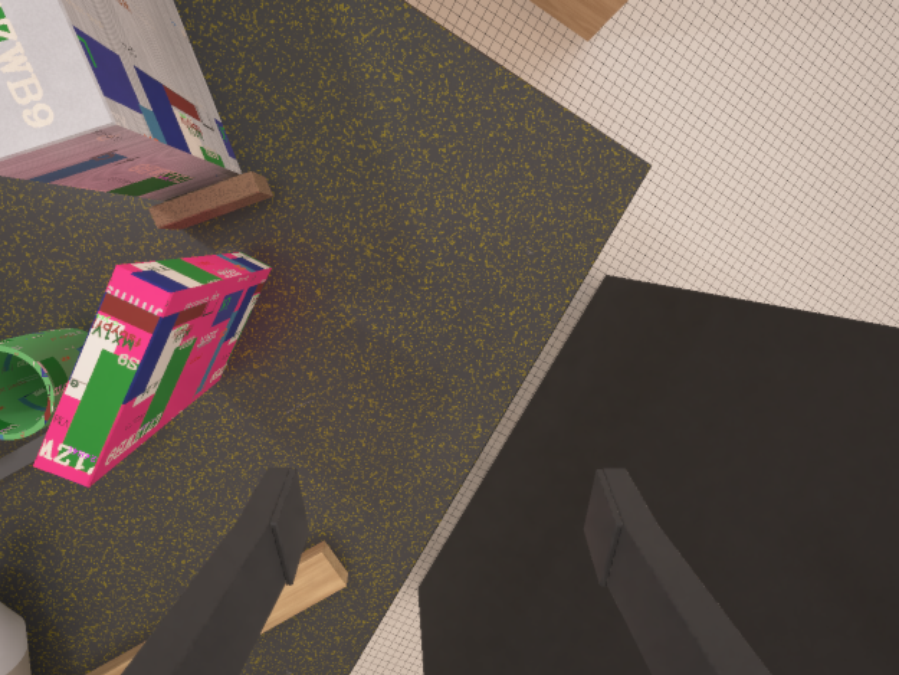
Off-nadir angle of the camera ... 13 deg
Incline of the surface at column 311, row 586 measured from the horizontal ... 0 deg
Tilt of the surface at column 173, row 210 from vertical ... 90 deg
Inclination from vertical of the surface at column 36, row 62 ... 90 deg
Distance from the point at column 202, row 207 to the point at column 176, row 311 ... 11.9 centimeters
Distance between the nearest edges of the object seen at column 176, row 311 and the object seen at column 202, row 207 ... 2.6 centimeters
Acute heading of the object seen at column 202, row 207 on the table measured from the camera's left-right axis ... 19 deg
